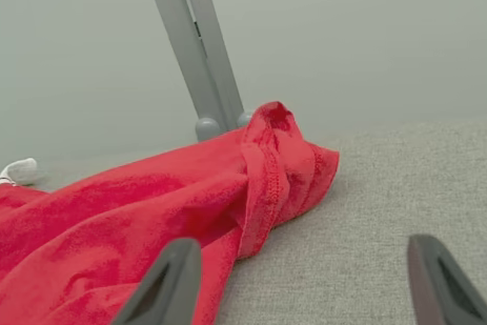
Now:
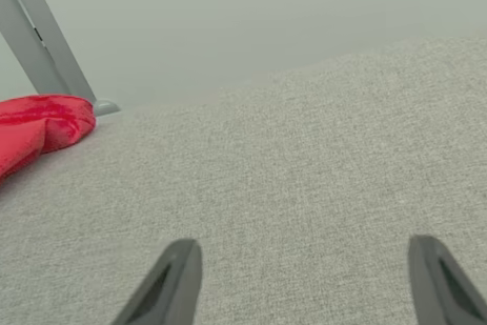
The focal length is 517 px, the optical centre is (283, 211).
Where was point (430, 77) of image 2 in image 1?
out of view
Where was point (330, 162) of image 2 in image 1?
out of view
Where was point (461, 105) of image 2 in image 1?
out of view
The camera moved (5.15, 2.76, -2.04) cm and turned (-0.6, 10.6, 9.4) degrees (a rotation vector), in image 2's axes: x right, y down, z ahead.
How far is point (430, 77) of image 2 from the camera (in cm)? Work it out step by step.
Same point in image 1: out of view, so can't triangulate
Depth by eye ≈ 35.4 cm
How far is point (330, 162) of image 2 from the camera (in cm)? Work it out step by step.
Same point in image 1: out of view, so can't triangulate
Depth by eye ≈ 29.5 cm
